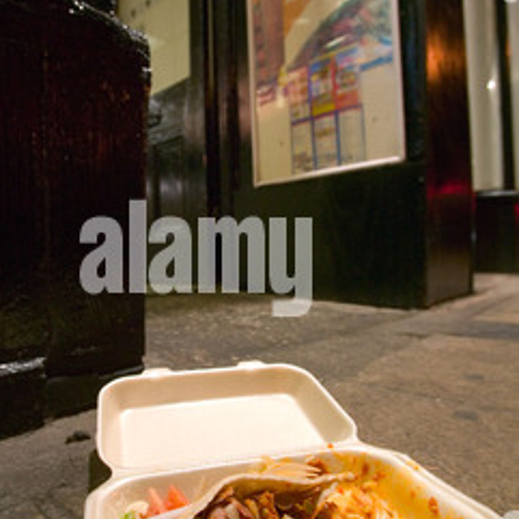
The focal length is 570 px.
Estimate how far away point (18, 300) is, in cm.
45.1
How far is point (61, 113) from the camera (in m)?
0.470
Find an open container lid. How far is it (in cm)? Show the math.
Pixel: (216, 416)
Edge pixels: (97, 425), (343, 410)
Span in the image = √((343 − 97)² + (425 − 410)²) = 246 px
True span ≈ 19.1 cm
Distance from the camera = focal length × true span ÷ span in the image = 570 × 19.1 ÷ 246 = 44.3 cm
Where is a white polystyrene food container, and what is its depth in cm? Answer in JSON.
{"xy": [231, 444], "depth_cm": 40.5}
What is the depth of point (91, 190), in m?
0.494
